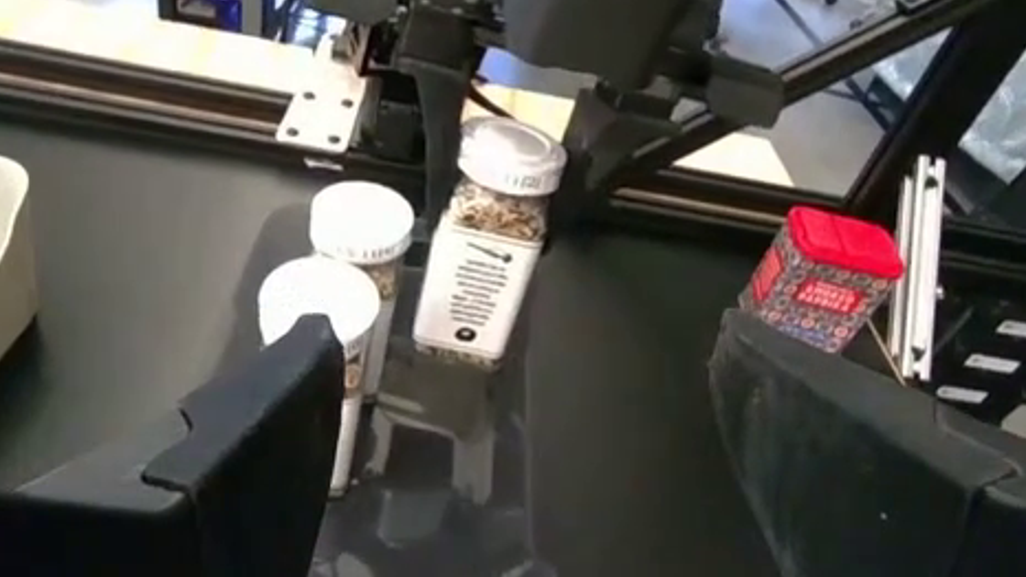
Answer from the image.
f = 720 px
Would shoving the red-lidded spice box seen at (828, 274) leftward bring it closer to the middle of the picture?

yes

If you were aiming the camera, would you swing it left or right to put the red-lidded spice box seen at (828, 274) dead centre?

right

